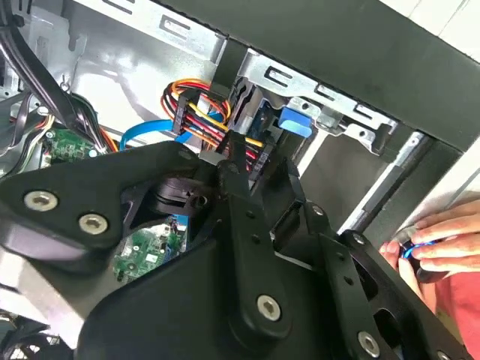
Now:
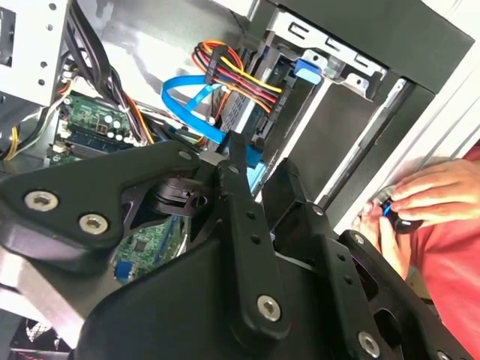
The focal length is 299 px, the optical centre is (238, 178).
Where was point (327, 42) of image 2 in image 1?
[317, 89]
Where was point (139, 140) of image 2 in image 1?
hidden
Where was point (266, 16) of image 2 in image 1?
[236, 61]
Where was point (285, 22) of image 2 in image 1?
[260, 66]
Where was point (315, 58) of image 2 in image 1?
[304, 106]
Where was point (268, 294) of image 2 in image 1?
on the gripper
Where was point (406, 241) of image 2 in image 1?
[431, 289]
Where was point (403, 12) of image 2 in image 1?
[416, 53]
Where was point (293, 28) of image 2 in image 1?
[271, 73]
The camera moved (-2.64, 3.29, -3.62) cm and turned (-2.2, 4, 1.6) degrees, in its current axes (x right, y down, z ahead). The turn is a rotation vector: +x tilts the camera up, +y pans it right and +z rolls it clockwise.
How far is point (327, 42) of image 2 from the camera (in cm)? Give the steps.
Match in image 1: (317, 89)
Lens distortion: small
Without the rotation = (317, 89) rotated by (2.2, -4, -1.6) degrees = (293, 76)
Parallax in x = 293 - 327 = -34 px
Pixels from centre = 293 - 238 = 55 px
Depth = (focal length * move right - pixels from centre * move ahead) / parallax = (299 * (-2.64) - 55 * (-3.62)) / (-34) = (-789.36 - (-199.1)) / (-34) = -590.26 / (-34) = 17.4 cm
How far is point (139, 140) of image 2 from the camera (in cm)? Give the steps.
Match in image 1: hidden, so can't triangulate
Depth: about 31.2 cm
